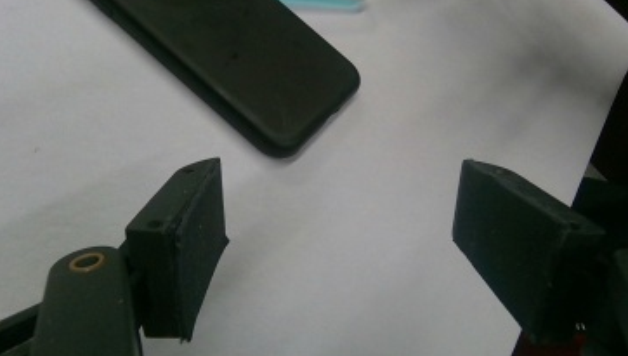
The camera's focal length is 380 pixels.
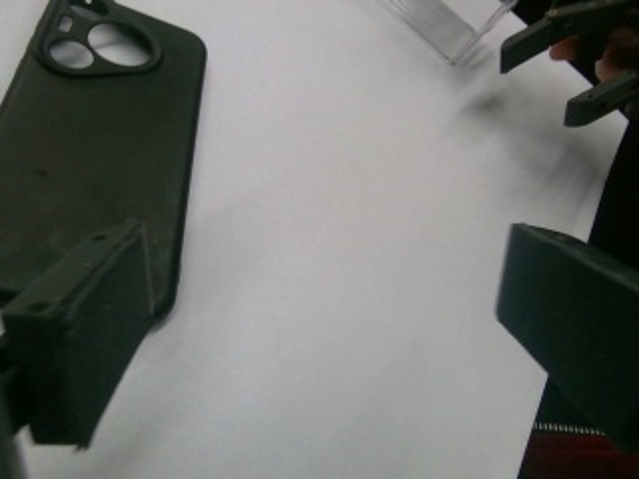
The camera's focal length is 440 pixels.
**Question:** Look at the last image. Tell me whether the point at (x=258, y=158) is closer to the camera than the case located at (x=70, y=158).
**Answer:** no

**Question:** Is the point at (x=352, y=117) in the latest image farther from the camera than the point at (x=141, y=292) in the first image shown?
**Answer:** yes

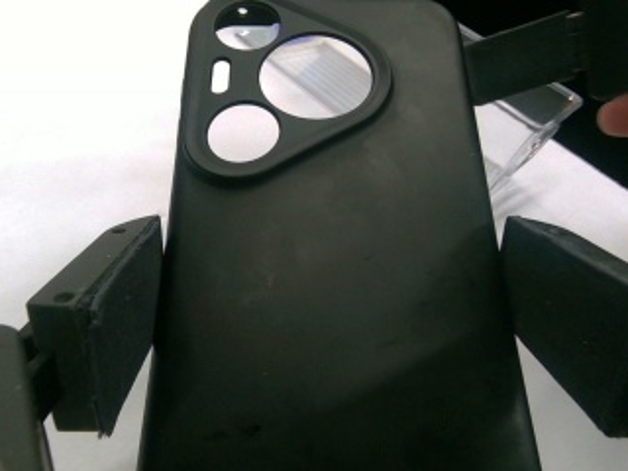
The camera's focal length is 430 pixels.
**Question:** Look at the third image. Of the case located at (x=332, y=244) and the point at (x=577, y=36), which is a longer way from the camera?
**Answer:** the point at (x=577, y=36)

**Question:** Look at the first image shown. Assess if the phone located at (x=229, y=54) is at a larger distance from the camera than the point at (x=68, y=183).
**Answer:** yes

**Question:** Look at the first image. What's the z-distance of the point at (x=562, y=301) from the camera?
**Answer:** 2.8 inches

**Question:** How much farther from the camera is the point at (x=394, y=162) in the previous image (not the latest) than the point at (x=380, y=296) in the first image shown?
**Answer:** 4.7 inches

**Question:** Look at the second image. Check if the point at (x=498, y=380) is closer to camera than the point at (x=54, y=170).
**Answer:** no

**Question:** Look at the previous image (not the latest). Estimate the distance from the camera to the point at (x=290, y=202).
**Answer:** 8.6 inches

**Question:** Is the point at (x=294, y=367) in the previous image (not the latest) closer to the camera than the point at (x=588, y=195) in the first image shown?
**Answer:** yes

